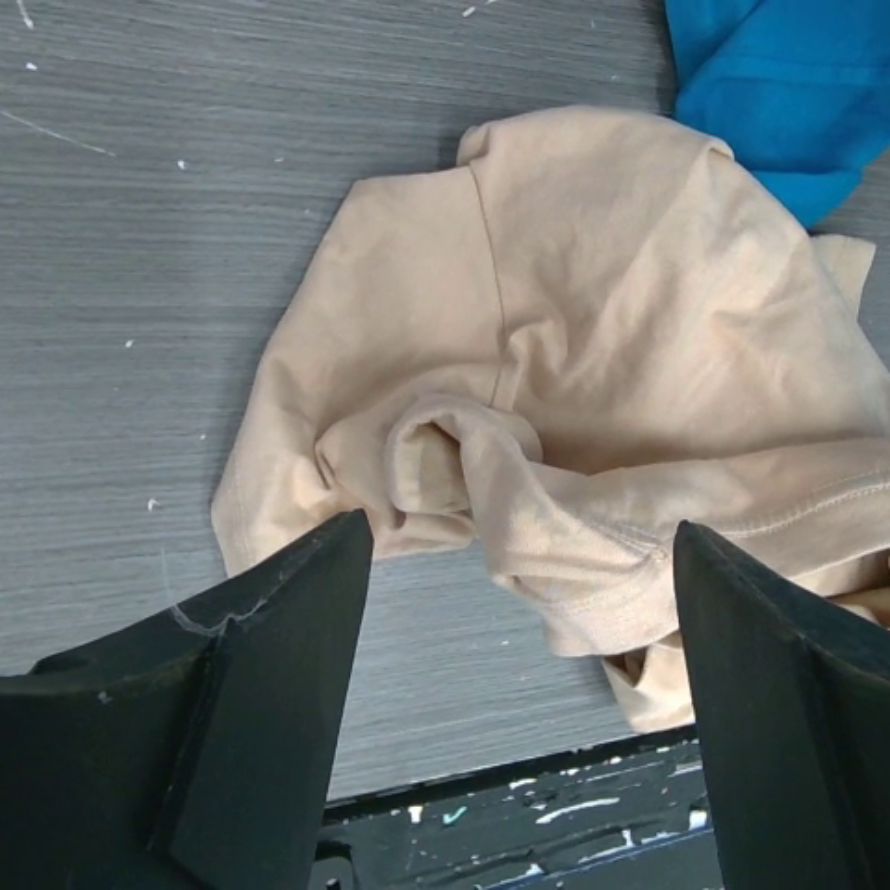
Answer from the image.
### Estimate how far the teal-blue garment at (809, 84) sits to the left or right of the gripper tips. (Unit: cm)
right: 12.6cm

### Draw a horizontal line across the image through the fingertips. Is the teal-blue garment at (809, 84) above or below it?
above

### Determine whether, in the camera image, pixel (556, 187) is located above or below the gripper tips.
above

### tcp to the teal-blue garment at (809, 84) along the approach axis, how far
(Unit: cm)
roughly 25.0cm

